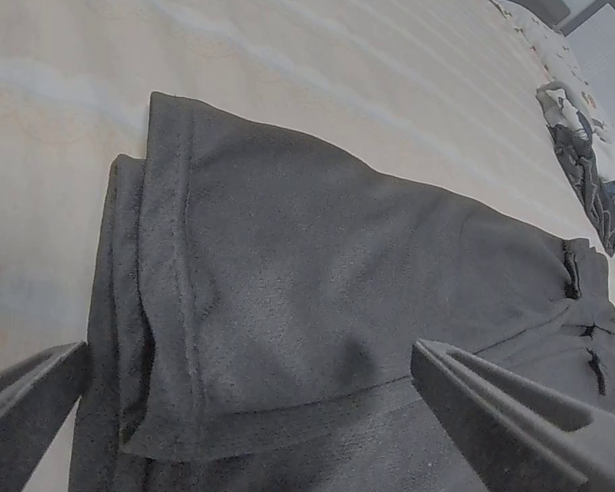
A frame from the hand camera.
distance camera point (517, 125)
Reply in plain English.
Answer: Seen from the camera, point (517, 125) lies at a depth of 466mm.
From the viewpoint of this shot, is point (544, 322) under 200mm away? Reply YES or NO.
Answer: NO.
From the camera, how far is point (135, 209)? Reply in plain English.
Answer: Point (135, 209) is at a depth of 103mm.
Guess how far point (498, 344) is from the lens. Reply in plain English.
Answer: Measured from the camera, point (498, 344) is 200mm away.
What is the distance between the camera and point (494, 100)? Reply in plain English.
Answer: The scene depth at point (494, 100) is 437mm.
